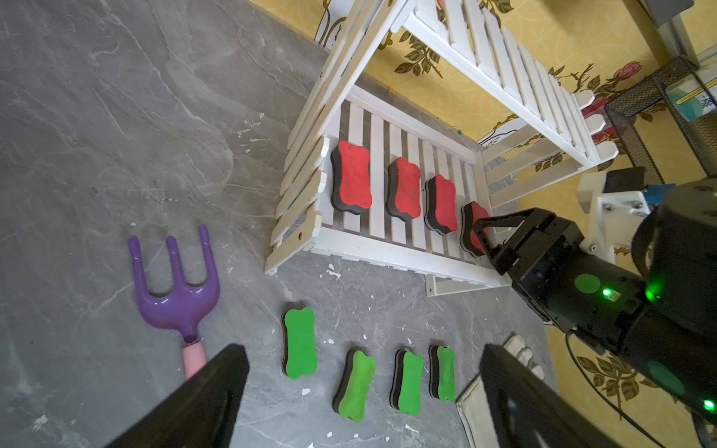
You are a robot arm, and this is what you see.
As for the surface at (650, 360) and the surface at (395, 92), the farther away is the surface at (395, 92).
Seen from the camera, the surface at (208, 263) lies at a depth of 292 millimetres.
Between the surface at (124, 427) and the surface at (579, 53), the lens is nearest to the surface at (124, 427).
Of the surface at (380, 407) and the surface at (171, 337), the one with the larger depth is the surface at (380, 407).
